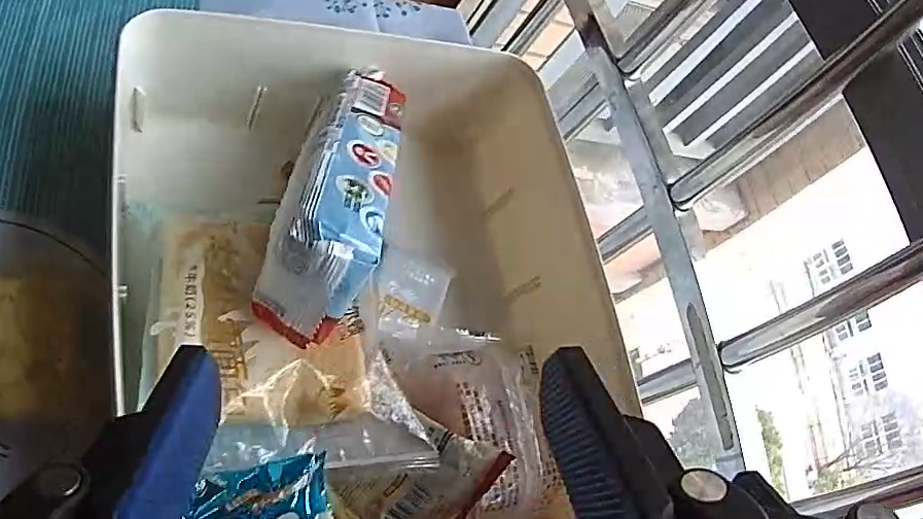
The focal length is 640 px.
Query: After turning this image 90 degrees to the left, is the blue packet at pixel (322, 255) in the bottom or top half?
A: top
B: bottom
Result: B
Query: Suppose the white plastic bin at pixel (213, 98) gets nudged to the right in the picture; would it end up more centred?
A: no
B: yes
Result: B
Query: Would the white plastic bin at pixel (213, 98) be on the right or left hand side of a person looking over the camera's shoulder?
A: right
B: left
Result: B
